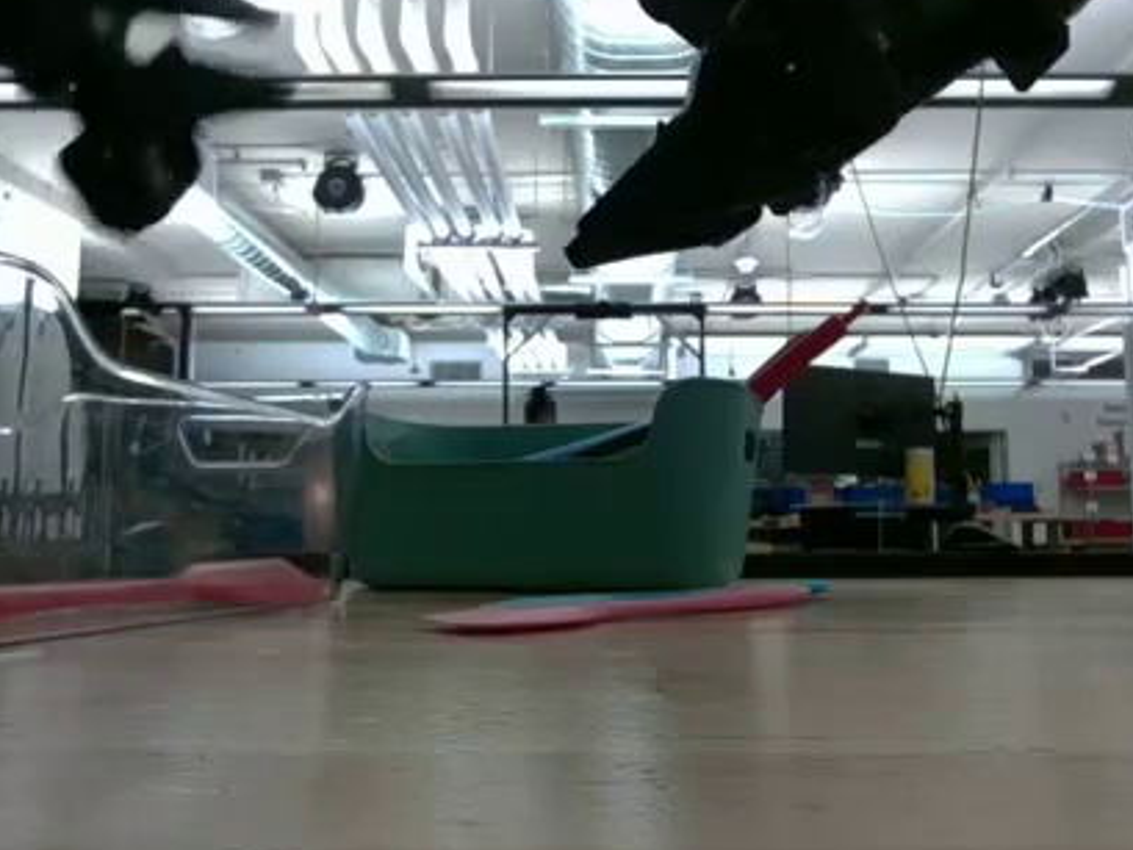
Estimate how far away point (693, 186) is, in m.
0.323
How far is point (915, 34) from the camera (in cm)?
34.7
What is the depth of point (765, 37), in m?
0.338
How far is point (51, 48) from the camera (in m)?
0.371
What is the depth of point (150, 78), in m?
0.372
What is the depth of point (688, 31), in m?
0.380
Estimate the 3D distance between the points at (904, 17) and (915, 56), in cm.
1.5
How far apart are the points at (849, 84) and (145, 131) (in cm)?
28.2
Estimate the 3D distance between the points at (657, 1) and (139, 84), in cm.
21.5
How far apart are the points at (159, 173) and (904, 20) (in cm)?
33.8
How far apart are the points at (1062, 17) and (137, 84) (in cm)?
37.5
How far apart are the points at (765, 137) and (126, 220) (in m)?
0.290
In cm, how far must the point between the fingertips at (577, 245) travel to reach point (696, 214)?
5.6
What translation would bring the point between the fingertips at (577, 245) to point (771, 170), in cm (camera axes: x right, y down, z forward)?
6.9, -1.7, -4.2
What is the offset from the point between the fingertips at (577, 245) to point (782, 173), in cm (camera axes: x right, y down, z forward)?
7.2, -1.5, -4.7
